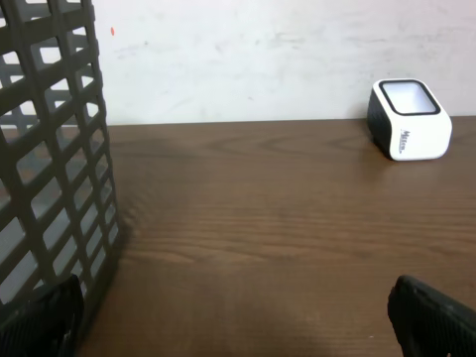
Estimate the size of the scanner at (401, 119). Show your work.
True span ≈ 11.6 cm
Edge pixels: (367, 119), (450, 119)
Span in the image = 450 − 367 = 83 px
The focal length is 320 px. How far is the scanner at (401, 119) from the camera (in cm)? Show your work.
Depth = focal length × true span ÷ span in the image = 320 × 11.6 ÷ 83 = 44.7 cm
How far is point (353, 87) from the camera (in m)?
0.57
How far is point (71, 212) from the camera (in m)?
0.20
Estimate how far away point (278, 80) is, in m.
0.56
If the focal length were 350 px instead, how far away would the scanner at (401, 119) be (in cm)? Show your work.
Depth = focal length × true span ÷ span in the image = 350 × 11.6 ÷ 83 = 48.9 cm
